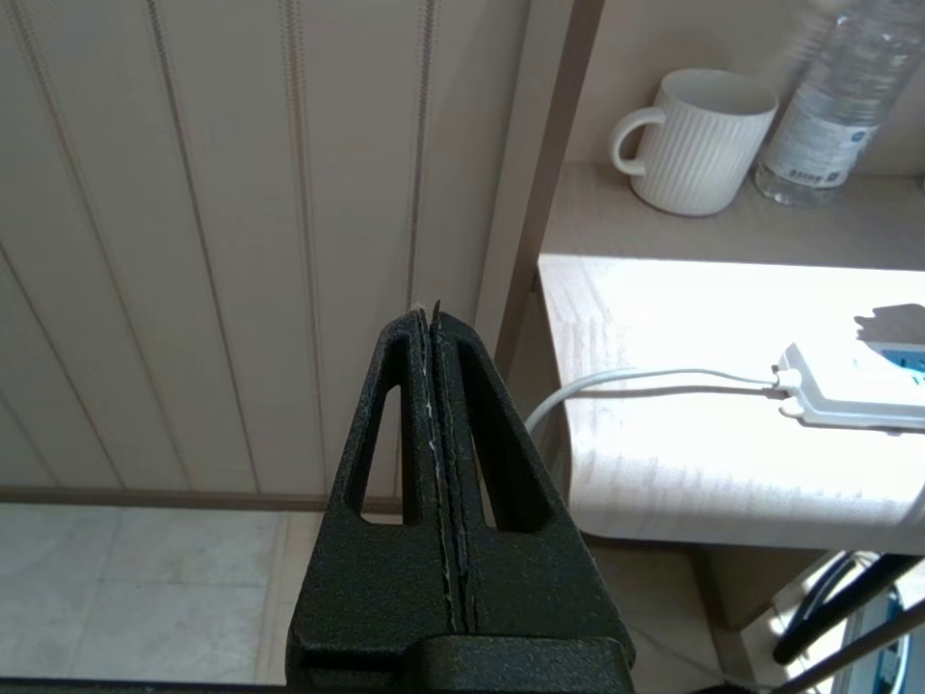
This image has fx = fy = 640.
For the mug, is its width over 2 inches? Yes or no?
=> Yes.
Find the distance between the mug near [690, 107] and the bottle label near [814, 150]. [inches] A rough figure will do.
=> 5 inches.
